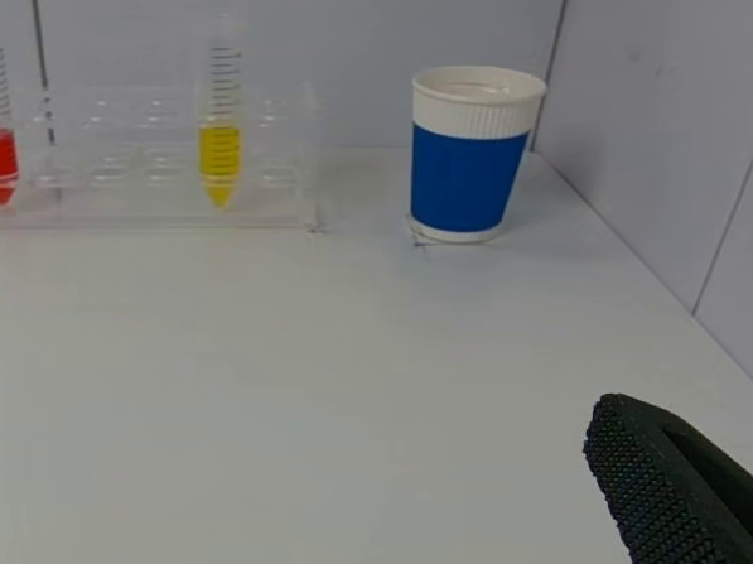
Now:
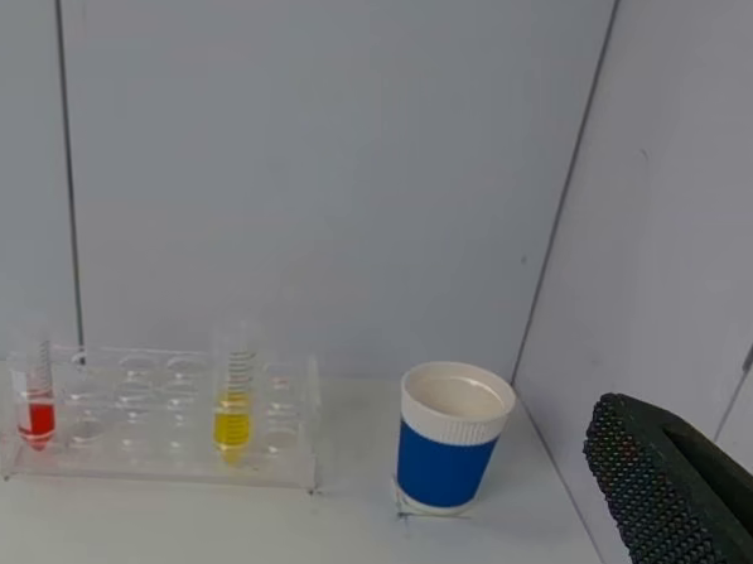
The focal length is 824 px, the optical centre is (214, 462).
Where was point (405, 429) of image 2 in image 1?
[418, 134]
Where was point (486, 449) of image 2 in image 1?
[515, 147]
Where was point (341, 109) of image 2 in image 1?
out of view
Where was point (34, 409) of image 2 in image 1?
out of view
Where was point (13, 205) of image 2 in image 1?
out of view
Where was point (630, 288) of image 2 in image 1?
out of view
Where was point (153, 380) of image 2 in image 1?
[130, 152]
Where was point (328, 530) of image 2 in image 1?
[335, 259]
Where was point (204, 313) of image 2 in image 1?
[185, 76]
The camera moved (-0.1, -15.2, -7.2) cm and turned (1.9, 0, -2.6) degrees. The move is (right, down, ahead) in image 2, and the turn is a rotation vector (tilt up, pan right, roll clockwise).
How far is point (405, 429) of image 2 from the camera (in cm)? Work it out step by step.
Match in image 1: (418, 134)
Lens distortion: small
With the camera's turn undone = (418, 134) rotated by (-1.9, 0, 2.6) degrees = (429, 175)
Shift in y = 175 - 429 = -254 px
Pixels from centre = 175 - 462 = -287 px
Depth = (focal length * move down - pixels from centre * move ahead) / shift = (824 * (-15.2) - (-287) * (-7.2)) / (-254) = (-12524.8 - 2066.4) / (-254) = -14591.2 / (-254) = 57.4 cm
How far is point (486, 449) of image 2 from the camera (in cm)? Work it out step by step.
Match in image 1: (515, 147)
Lens distortion: small
With the camera's turn undone = (515, 147) rotated by (-1.9, 0, 2.6) degrees = (525, 192)
Shift in y = 192 - 449 = -257 px
Pixels from centre = 192 - 462 = -270 px
Depth = (focal length * move down - pixels from centre * move ahead) / shift = (824 * (-15.2) - (-270) * (-7.2)) / (-257) = (-12524.8 - 1944) / (-257) = -14468.8 / (-257) = 56.3 cm
